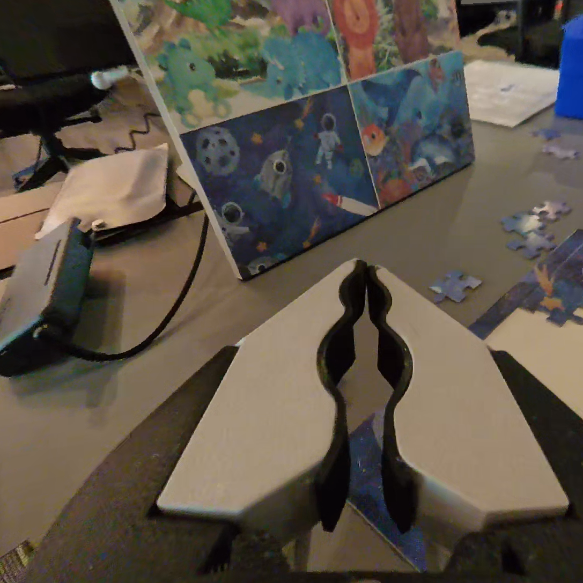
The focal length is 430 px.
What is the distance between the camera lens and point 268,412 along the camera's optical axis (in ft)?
0.27

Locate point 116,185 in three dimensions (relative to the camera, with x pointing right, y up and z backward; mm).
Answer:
(-168, 105, -494)

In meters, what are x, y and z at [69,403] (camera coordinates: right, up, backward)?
(-0.124, -0.068, -0.283)

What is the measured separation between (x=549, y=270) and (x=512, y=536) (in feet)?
0.99

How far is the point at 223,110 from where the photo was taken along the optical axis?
1.052 feet

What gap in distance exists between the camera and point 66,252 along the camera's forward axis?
34.4 cm

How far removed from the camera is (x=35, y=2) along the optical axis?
0.29m

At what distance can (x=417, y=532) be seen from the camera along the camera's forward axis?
179mm

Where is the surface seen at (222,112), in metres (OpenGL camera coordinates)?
(-0.041, 0.122, -0.320)

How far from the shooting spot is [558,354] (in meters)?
0.24

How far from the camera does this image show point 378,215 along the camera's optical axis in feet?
1.32

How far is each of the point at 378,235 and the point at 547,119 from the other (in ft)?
1.17

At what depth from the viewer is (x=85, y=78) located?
201.4 centimetres

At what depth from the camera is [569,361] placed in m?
0.23
